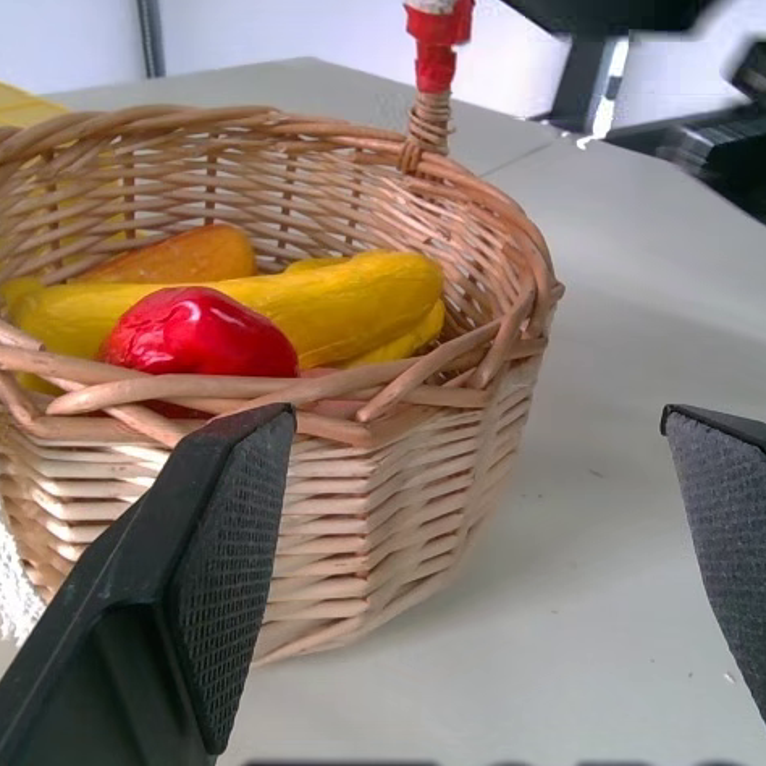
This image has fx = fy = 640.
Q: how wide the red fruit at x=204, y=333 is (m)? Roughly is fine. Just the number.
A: 0.02
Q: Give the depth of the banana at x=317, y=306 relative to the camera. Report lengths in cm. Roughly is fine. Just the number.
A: 21
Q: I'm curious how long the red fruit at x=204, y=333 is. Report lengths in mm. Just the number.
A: 36
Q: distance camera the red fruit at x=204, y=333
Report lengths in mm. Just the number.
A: 128
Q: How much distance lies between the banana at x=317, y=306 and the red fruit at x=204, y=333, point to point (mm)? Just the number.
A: 83
